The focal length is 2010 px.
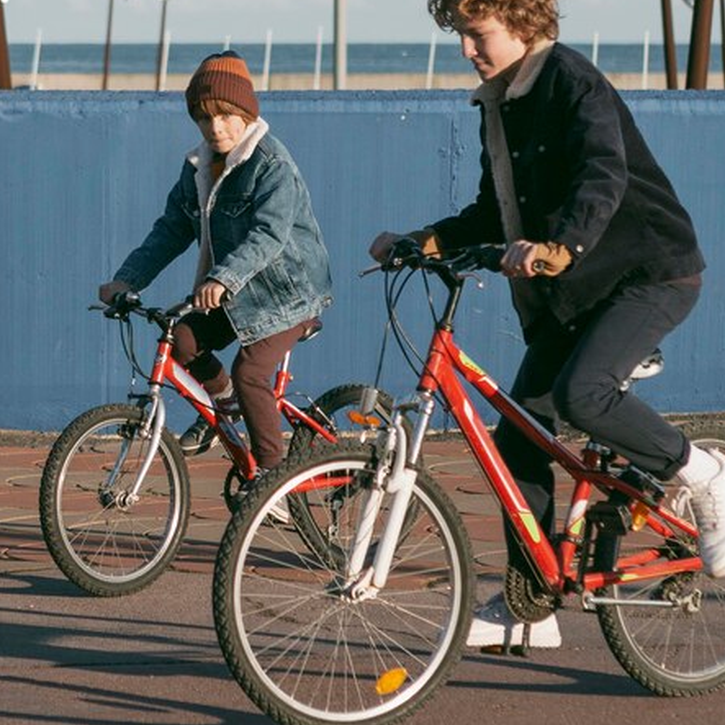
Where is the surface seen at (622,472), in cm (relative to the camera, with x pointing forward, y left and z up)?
(514, -67, -28)

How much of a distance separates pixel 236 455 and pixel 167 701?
1.54 metres

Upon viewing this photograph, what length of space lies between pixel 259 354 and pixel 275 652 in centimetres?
157

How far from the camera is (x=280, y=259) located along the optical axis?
6.55 meters

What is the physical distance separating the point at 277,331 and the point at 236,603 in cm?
202

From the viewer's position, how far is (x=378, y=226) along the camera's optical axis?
985 cm

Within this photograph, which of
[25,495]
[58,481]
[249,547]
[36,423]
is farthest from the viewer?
[36,423]

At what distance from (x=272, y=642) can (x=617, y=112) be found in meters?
1.59

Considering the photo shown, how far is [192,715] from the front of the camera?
198 inches

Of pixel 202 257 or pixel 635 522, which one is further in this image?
pixel 202 257

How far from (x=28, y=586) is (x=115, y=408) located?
0.68 meters

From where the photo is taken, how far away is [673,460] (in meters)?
5.08

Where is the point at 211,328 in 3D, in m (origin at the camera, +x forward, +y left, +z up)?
(6.64, 0.50, 0.11)

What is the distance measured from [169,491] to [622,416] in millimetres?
1963

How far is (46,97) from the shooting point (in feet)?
31.8

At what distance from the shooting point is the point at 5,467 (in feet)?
29.2

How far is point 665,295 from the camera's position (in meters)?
5.12

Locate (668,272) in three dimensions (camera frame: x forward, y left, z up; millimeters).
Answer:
(5127, -784, 231)

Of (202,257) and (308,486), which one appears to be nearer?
(308,486)

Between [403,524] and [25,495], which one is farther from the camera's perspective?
[25,495]

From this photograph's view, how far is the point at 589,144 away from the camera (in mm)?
4920

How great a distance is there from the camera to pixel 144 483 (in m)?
6.39

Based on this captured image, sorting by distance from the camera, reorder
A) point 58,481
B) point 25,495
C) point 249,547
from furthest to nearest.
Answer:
1. point 25,495
2. point 58,481
3. point 249,547
